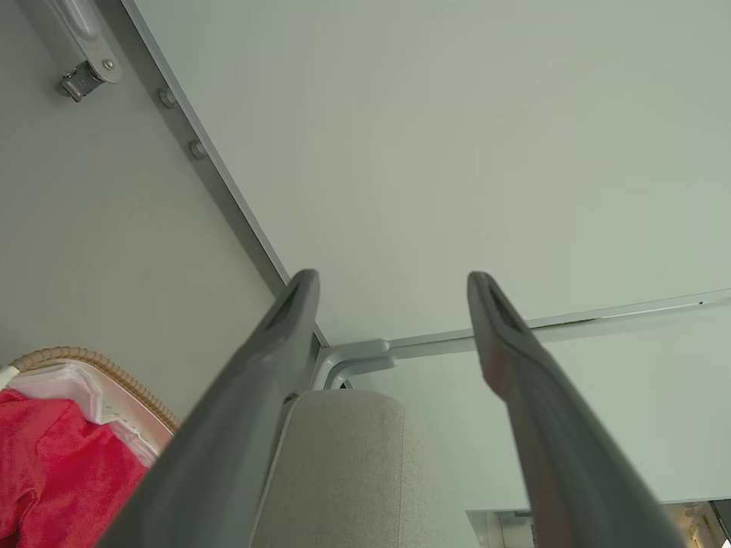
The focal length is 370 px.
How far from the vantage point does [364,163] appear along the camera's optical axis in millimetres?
666

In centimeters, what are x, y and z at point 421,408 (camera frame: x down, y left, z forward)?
(40.3, -17.2, 111.3)

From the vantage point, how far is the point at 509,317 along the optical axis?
8.2 centimetres

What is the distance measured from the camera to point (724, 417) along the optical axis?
2.984ft

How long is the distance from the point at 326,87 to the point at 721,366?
106.6 centimetres

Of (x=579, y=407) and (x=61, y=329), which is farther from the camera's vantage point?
(x=61, y=329)

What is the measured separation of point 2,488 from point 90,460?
9.7cm

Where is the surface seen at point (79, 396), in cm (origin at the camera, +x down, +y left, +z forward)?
(12.4, 28.7, 37.8)

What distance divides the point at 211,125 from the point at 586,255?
0.75m

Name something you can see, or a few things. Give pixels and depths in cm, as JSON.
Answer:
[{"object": "clothing", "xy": [8, 472], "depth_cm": 29.2}]

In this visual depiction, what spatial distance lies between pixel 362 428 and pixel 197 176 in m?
0.58

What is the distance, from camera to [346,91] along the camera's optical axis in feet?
1.95

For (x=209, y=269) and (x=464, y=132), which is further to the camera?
(x=209, y=269)

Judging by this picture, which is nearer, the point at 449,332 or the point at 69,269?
the point at 69,269

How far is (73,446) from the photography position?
1.222 feet

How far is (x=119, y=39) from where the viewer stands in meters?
0.62

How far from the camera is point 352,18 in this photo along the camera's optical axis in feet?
1.73

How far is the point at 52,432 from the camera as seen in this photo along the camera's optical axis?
0.35 meters
